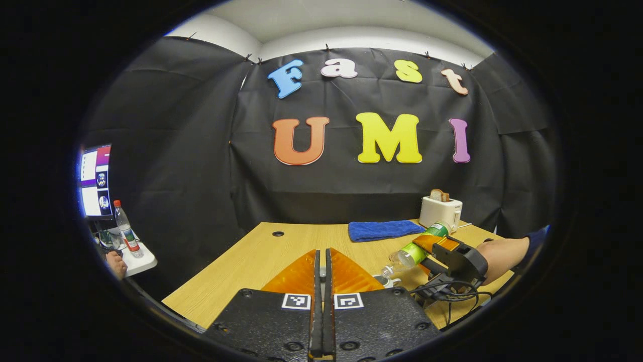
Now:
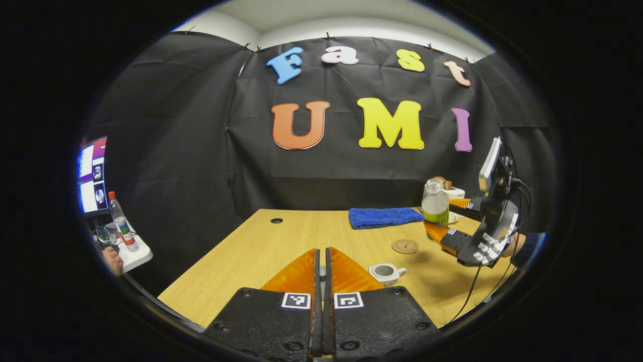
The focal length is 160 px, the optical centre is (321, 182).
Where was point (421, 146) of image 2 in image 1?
[419, 159]
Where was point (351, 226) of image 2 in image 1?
[350, 239]
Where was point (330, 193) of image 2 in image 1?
[330, 207]
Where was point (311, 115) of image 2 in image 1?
[311, 131]
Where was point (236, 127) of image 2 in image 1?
[239, 142]
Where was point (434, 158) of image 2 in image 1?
[432, 171]
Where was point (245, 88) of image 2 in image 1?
[247, 102]
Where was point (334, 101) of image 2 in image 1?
[334, 117]
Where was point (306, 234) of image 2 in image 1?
[307, 246]
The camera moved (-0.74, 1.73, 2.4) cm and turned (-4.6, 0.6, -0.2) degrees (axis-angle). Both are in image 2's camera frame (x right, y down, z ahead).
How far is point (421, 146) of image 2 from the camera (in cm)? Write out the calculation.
Match in image 1: (419, 159)
Lens distortion: too large to triangulate
Depth: about 66.1 cm
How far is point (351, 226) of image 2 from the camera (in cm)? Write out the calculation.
Match in image 1: (350, 239)
Lens distortion: too large to triangulate
Depth: about 58.8 cm
